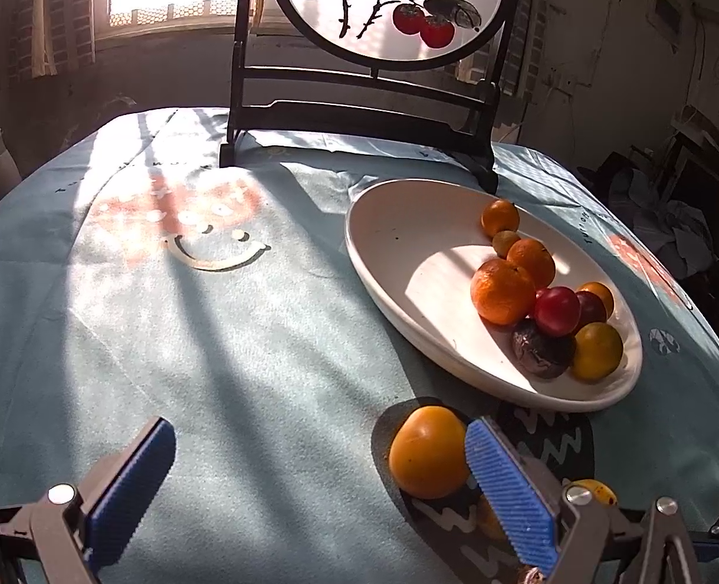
(1) please estimate depth for the orange fruit located at column 429, row 459
Solution: That's 135 mm.
(2) How much more remote from the camera is the point at column 344, row 214 than the light blue cloth located at column 213, row 355?
Solution: Estimated 143 mm.
(3) Which lies at a shorter distance from the camera: the black-framed painted screen located at column 368, row 124 or the point at column 455, row 481?
Solution: Pretty sure it's the point at column 455, row 481.
(4) So how far away from us is the point at column 409, row 308 in this picture?
Solution: Looks like 230 mm.
(5) Out of the point at column 214, row 155 and the point at column 416, row 394, which one is the farther away?
Solution: The farther one is the point at column 214, row 155.
